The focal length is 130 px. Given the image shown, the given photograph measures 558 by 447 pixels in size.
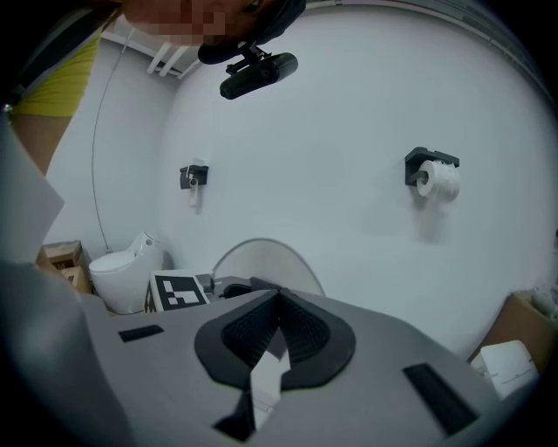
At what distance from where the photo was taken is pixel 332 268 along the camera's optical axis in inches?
17.69

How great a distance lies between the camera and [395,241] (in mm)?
352

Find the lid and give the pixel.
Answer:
(261,257)

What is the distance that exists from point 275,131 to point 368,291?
736mm

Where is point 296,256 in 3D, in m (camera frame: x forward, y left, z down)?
(0.228, -0.029, 0.056)

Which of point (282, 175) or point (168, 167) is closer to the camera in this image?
point (282, 175)

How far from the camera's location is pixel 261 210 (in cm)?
55.4

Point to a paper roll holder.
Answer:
(421, 154)

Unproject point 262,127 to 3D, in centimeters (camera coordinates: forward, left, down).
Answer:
(51.8, 7.7, -44.7)

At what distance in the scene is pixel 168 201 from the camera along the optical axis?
95.1cm

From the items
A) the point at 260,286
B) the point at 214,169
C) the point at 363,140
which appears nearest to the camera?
the point at 260,286

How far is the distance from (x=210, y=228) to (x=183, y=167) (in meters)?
0.570

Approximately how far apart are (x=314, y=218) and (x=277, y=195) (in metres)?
0.171

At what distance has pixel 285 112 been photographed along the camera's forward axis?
468 mm

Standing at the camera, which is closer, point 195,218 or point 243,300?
point 243,300

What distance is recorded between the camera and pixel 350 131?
1.238 feet

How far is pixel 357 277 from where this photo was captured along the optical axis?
0.413 metres

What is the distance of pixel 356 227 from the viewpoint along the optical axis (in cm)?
40.7

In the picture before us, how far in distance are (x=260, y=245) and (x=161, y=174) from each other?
1501mm
